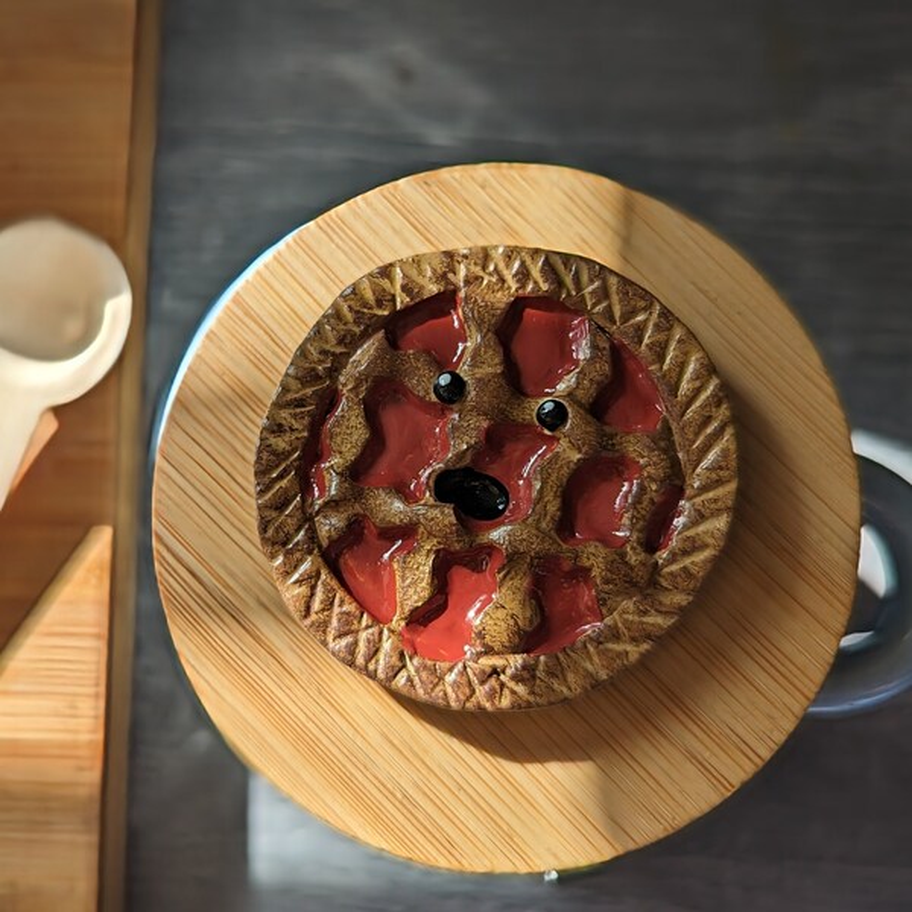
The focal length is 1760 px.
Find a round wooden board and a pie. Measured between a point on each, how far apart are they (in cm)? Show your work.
Round wooden board: at (592, 736), depth ≈ 23.6 cm
Pie: at (493, 475), depth ≈ 23.2 cm
Gap across the image ≈ 3.8 cm
Depth gap = 23.6 − 23.2 = 0.4 cm
Distance = √(gap across the image² + depth gap²) = √(3.8² + 0.4²) = 3.8 cm
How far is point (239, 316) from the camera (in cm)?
24.2
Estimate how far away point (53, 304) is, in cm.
28.7
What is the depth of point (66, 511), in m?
0.297
